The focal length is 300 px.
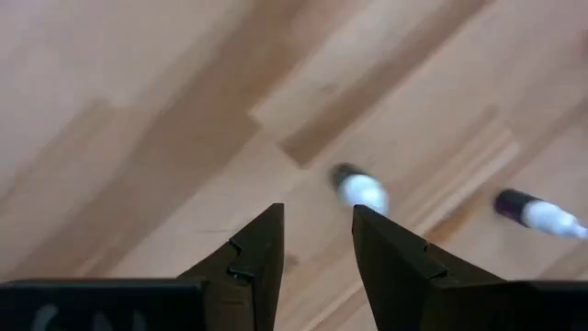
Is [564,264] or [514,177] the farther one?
[564,264]

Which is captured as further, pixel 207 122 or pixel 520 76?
pixel 520 76

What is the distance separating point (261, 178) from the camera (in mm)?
165

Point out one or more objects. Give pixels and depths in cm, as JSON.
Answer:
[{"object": "white-capped bottle", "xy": [359, 189], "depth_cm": 14.1}]

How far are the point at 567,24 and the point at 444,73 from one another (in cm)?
7.9

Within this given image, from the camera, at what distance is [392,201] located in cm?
18.2

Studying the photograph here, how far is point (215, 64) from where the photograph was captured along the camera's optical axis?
14.6 centimetres

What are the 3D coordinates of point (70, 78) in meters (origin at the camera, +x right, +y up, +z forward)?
(-0.106, 0.042, 0.138)

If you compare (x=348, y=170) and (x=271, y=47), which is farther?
(x=348, y=170)

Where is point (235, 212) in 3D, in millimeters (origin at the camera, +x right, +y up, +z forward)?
(-34, -25, 167)

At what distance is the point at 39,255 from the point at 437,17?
9.75 inches

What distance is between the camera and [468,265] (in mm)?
65

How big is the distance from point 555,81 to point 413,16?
0.10 m

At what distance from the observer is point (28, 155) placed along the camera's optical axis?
0.471 ft

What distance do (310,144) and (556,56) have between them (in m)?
0.16

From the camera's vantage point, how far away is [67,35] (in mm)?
133

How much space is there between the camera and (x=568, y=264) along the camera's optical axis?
0.22 m

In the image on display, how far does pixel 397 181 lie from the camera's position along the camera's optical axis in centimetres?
17.9
